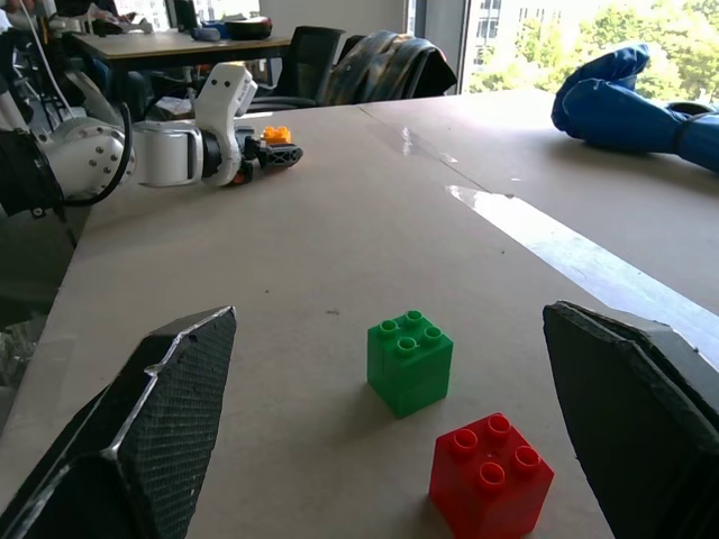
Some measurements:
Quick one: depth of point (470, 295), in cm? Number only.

30.0

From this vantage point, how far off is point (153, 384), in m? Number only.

0.065

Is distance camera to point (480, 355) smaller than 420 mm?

Yes

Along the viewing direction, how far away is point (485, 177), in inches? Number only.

18.8

